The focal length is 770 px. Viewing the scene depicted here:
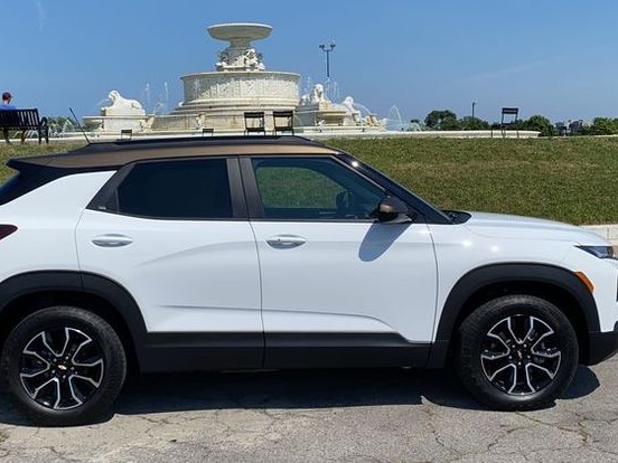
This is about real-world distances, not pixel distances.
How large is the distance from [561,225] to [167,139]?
106 inches

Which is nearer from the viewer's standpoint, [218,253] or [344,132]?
[218,253]

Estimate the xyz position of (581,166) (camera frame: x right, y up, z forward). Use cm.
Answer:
(566, 136, 1625)

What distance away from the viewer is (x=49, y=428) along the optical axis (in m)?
4.64

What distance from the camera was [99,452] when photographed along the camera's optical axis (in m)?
4.26

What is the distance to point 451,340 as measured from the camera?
4863 mm

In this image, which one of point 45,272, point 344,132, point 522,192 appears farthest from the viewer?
point 344,132

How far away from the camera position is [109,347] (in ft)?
15.0

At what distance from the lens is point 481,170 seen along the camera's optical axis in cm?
1533

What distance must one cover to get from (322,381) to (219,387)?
75 centimetres

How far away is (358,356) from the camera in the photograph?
4.68m

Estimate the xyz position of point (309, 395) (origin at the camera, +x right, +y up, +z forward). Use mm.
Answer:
(3, -1127, 5287)

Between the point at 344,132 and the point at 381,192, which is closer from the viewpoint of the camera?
the point at 381,192

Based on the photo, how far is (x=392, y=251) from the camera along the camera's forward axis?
15.4 ft

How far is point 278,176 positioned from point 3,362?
6.68ft

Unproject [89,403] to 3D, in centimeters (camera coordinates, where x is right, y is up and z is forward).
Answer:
(-133, -104, 460)

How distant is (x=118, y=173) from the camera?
15.5 ft

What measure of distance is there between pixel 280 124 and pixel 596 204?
17.1 metres

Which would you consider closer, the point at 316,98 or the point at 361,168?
the point at 361,168

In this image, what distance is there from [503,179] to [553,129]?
115ft

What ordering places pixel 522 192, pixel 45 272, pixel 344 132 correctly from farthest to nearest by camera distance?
pixel 344 132 > pixel 522 192 > pixel 45 272

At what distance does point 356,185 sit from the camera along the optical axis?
488 cm

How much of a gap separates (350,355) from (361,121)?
27.5 m
